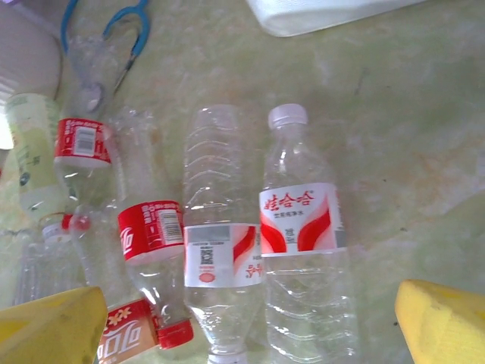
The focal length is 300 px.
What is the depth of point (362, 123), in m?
0.259
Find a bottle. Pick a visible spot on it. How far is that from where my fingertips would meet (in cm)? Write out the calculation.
Where the fingertips would meet: pixel (250, 298), depth ≈ 9.3 cm
Bottle: pixel (311, 310), depth ≈ 20.4 cm
Forward = object depth − fingertip depth = 20.4 − 9.3 = 11.1 cm
Right of the fingertips ≈ 4.4 cm
Down from the fingertips ≈ 5.2 cm
Total distance = √(forward² + right² + down²) = √(11.1² + 4.4² + 5.2²) = 13.0 cm
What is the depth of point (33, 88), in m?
0.417
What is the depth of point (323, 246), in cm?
19.9
